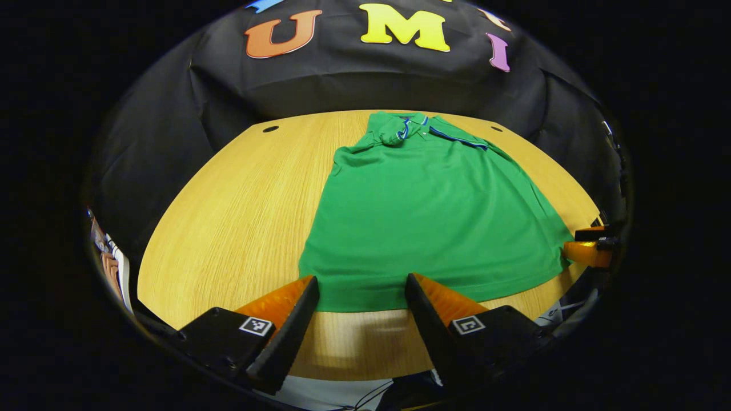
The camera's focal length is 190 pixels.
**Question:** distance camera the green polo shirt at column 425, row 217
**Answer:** 0.185 m

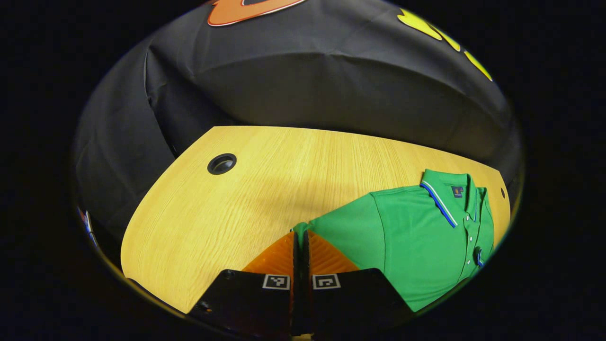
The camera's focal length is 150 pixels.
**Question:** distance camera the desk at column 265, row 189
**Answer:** 0.183 m

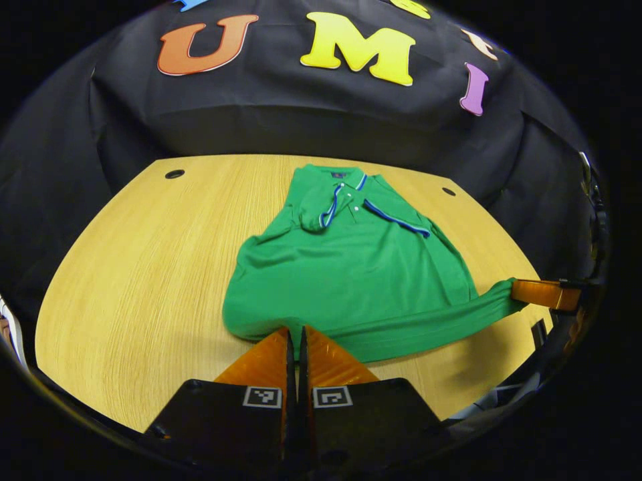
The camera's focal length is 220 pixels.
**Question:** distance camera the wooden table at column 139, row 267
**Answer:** 0.211 m

